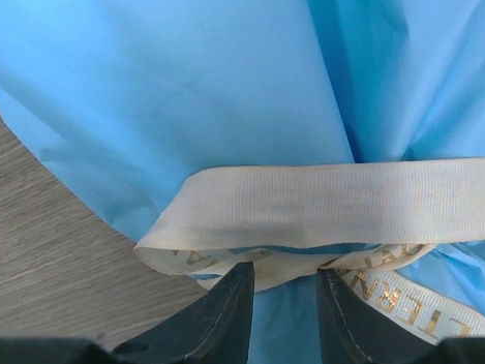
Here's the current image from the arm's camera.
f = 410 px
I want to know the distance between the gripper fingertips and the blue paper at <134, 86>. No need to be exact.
approximately 3 in

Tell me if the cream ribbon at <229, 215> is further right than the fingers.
no

